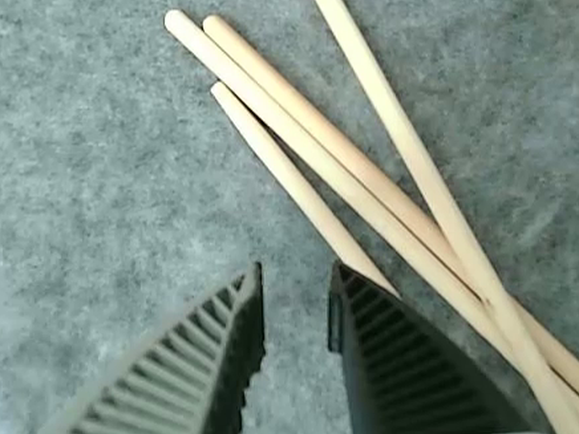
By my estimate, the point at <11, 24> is 6.4 inches from the camera.
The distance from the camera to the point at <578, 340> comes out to 5.6 inches.
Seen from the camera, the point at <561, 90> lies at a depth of 5.6 inches.
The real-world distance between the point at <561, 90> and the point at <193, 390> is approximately 4.4 inches.
